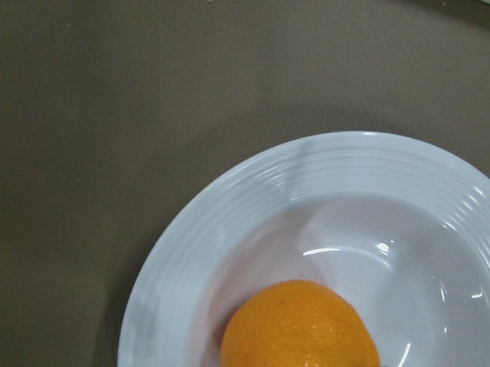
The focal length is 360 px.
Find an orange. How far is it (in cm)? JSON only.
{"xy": [296, 324], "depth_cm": 13.9}
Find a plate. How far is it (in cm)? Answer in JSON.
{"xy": [377, 215], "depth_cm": 18.1}
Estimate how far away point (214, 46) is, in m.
0.192
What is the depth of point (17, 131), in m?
0.185
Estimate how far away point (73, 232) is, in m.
0.190
